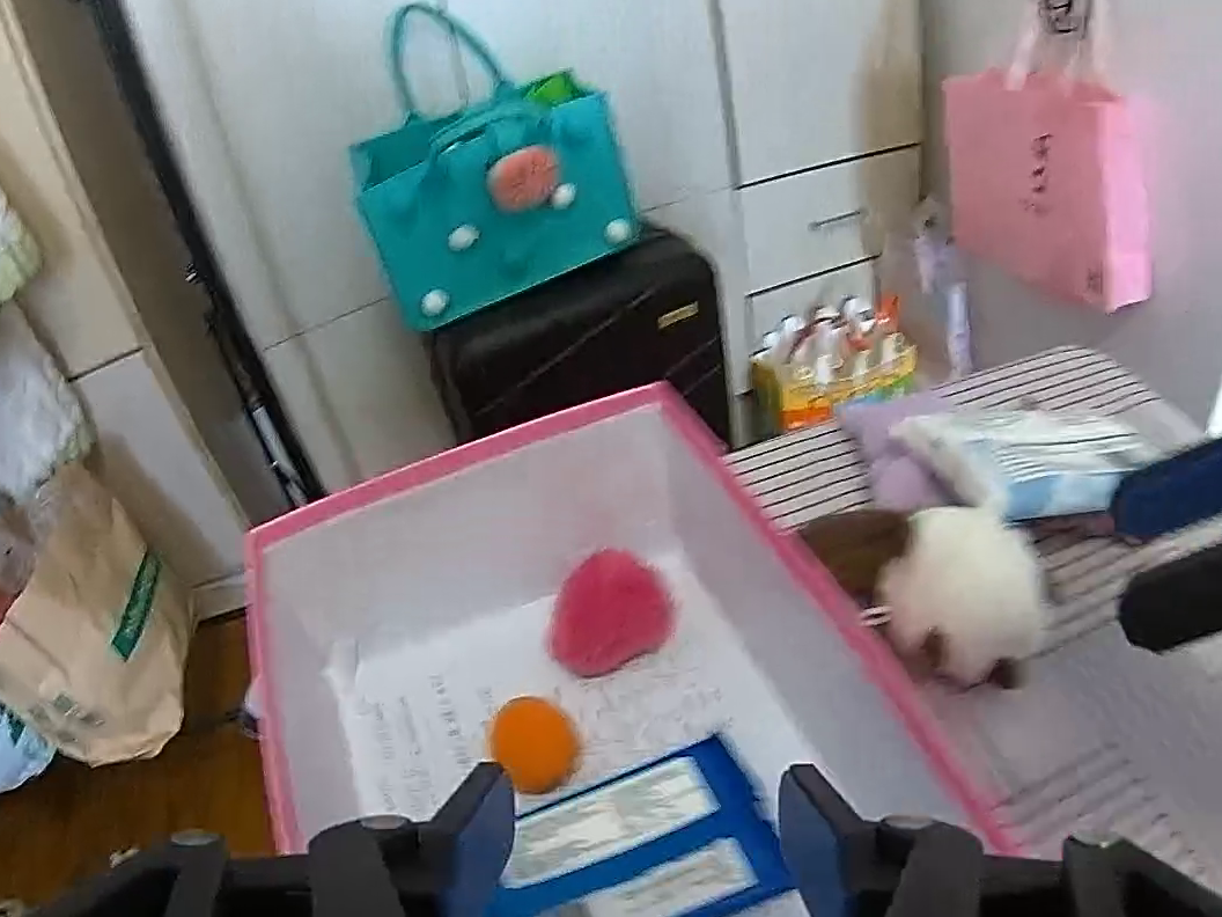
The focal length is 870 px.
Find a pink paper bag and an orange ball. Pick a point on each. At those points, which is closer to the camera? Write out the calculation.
Pink paper bag: at (1047, 184), depth ≈ 91.0 cm
Orange ball: at (532, 738), depth ≈ 35.9 cm
Comparison: 35.9 < 91.0
Answer: orange ball
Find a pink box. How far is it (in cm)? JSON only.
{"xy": [398, 602], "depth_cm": 42.4}
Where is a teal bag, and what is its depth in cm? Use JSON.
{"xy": [488, 199], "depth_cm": 86.6}
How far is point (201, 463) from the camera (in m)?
1.228
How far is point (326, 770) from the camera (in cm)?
34.5
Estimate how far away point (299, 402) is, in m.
1.122
